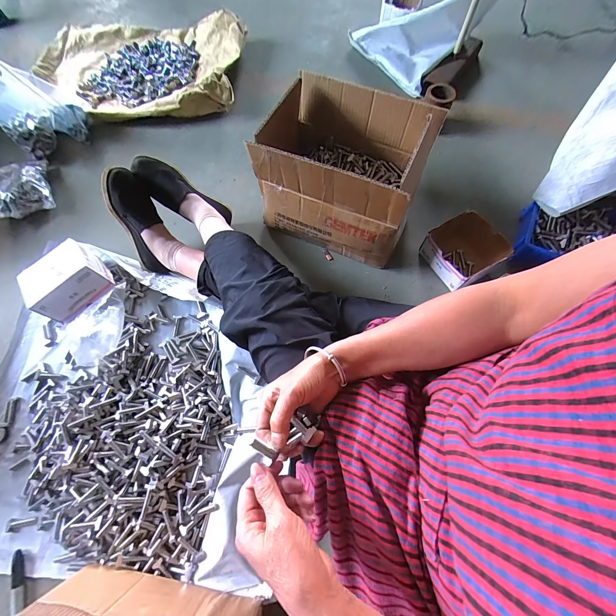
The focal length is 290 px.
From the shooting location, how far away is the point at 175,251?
25.90 inches

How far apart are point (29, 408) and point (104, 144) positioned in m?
0.80

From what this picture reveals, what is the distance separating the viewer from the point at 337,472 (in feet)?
1.03

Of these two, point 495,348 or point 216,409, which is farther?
point 216,409

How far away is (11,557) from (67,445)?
0.22 metres

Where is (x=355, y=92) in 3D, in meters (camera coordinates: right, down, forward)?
(0.099, -0.445, 0.592)

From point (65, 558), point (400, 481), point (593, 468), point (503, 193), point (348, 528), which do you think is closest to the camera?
point (593, 468)

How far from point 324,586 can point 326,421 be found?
14.3 centimetres

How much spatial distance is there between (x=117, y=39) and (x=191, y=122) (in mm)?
533

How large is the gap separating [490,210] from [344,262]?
0.47 meters

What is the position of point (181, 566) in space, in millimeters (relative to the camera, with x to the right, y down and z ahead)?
(-231, 472, 523)

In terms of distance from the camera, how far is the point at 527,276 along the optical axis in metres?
0.30

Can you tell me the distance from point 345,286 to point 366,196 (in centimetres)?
24.7

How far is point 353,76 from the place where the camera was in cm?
110.3

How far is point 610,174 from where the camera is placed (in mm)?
617

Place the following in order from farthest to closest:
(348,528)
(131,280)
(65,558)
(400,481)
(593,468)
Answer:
1. (131,280)
2. (65,558)
3. (348,528)
4. (400,481)
5. (593,468)

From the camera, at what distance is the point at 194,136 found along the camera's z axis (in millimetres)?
895

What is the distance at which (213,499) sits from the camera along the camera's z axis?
1.817 ft

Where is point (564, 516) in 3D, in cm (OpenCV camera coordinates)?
(12.3, 9.9, 13.7)

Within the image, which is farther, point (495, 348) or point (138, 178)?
point (138, 178)

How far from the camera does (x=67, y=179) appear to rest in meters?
0.86

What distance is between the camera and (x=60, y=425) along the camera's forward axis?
1.865 ft

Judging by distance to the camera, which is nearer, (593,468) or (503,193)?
(593,468)
